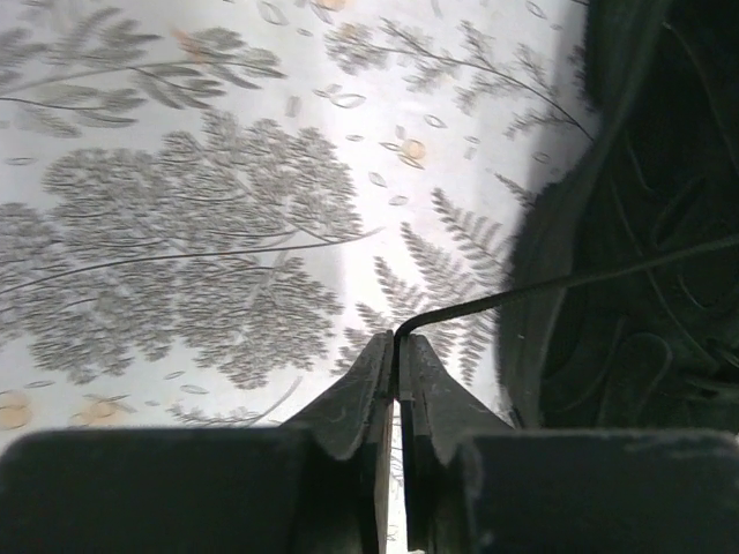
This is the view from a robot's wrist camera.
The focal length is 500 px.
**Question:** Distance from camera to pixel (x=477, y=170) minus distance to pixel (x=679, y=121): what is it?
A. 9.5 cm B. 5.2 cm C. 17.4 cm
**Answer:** B

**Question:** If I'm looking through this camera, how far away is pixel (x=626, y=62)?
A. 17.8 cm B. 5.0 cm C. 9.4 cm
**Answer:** A

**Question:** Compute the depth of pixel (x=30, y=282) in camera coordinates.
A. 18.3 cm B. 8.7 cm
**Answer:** A

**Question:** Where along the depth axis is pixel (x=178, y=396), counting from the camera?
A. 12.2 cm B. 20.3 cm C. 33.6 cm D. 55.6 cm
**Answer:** B

